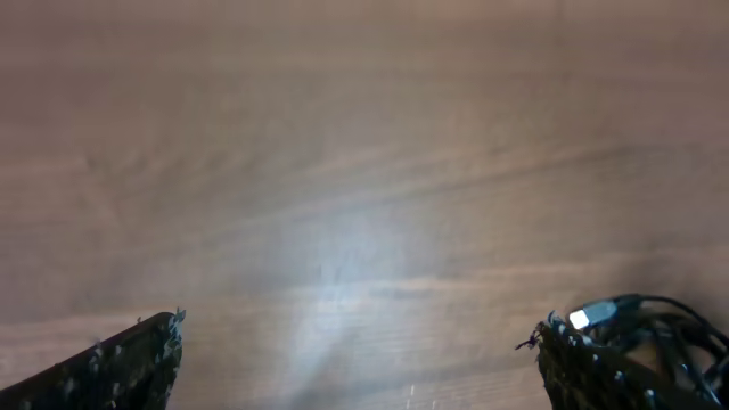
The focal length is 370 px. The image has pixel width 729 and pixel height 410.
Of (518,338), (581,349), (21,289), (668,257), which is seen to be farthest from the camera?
(668,257)

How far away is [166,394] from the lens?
0.091 m

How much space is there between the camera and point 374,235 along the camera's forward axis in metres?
0.318

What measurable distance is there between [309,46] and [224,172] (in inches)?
6.21

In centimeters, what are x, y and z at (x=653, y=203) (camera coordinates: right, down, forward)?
(31.2, -0.3, 39.7)

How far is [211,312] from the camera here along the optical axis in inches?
10.68

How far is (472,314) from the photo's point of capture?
12.34 inches

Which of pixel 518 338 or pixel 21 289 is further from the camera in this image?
pixel 518 338

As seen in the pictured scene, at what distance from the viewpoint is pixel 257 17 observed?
0.368m

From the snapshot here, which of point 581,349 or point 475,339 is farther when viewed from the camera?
point 475,339

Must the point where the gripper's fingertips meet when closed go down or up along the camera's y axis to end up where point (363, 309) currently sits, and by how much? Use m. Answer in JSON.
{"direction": "down", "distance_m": 0.049}

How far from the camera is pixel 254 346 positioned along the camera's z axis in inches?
10.63

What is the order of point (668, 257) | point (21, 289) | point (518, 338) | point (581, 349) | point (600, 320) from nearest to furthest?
point (581, 349), point (21, 289), point (518, 338), point (600, 320), point (668, 257)

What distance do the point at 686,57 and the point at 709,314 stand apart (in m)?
0.347

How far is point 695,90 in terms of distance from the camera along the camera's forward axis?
0.475 meters

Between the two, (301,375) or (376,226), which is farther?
(376,226)

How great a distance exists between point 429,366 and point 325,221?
14.4 centimetres

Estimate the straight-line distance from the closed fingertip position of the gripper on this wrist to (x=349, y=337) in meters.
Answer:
0.203

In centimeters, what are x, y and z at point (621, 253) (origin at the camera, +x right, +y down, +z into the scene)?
(25.5, 4.7, 36.7)

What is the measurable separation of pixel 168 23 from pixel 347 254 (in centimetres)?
27.4

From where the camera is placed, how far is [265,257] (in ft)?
0.960

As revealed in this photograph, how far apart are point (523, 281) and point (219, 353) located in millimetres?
260

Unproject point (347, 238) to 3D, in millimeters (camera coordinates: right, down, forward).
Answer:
(-15, 27, 312)

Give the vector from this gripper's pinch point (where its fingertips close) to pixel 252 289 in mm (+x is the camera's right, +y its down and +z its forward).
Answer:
(-86, 30, 187)

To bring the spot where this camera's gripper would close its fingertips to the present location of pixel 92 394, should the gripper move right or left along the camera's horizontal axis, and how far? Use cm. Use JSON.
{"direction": "left", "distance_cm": 4.8}

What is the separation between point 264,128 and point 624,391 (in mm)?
314

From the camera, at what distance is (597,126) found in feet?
1.367
